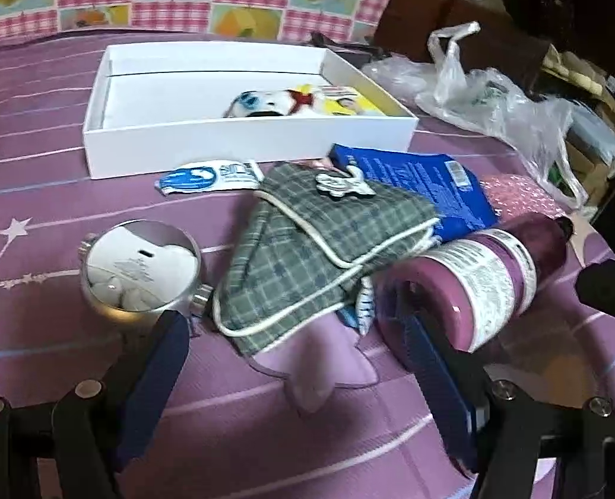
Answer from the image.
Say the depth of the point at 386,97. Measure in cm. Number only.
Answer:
32.5
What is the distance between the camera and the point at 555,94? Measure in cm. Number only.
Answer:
104.2
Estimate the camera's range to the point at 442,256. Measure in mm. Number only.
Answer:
158
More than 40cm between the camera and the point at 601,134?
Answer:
Yes
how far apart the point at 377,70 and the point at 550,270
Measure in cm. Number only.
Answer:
32.6
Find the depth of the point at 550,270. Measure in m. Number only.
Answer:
0.183
